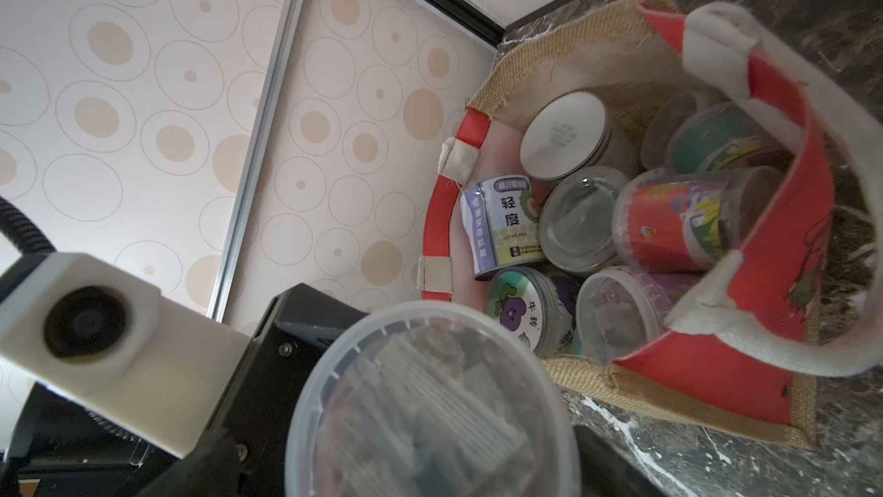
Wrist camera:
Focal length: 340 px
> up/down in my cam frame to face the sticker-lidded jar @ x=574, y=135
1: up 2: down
1
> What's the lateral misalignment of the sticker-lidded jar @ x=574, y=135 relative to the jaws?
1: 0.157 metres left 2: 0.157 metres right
2
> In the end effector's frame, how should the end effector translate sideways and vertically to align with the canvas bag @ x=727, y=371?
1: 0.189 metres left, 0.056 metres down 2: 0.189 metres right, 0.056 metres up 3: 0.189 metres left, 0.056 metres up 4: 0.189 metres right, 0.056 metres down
4
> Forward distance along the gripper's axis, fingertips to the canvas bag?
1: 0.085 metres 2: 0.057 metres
1
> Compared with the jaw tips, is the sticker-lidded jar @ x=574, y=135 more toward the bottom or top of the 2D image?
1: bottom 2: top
2
